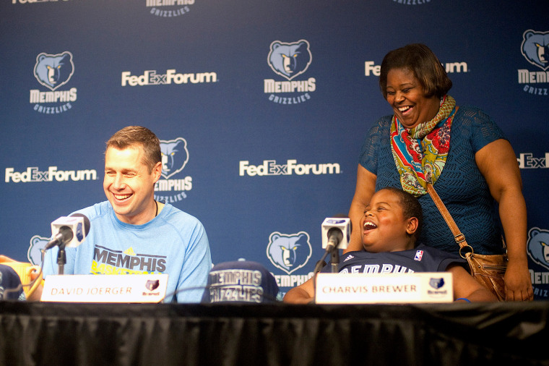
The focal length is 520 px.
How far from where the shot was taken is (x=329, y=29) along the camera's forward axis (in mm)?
3361

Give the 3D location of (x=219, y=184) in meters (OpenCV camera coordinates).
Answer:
(-0.36, 0.01, 3.37)

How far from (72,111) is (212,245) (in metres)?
1.36

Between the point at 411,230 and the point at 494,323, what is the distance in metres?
1.11

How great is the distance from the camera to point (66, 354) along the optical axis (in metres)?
1.22

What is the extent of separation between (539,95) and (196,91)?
214 cm

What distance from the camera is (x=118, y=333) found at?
121cm

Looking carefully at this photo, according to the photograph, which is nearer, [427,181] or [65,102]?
[427,181]

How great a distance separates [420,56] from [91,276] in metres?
1.63

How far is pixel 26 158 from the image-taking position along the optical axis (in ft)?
11.7

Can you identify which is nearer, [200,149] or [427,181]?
[427,181]

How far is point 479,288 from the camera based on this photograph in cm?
191

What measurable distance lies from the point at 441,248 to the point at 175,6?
243 centimetres

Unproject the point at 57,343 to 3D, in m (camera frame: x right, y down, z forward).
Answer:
(-0.51, 0.38, 1.22)

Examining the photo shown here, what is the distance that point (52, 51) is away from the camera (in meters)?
3.65

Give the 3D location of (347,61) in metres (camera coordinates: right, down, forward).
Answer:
(0.47, -0.78, 3.32)

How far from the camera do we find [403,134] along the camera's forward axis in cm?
238

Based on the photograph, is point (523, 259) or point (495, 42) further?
point (495, 42)

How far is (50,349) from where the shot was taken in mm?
1227

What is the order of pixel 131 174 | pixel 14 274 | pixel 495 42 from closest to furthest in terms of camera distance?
pixel 14 274
pixel 131 174
pixel 495 42

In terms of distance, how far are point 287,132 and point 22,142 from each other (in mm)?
1849

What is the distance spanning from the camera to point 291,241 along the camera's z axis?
325cm

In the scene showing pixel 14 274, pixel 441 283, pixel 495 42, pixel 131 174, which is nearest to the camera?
pixel 441 283
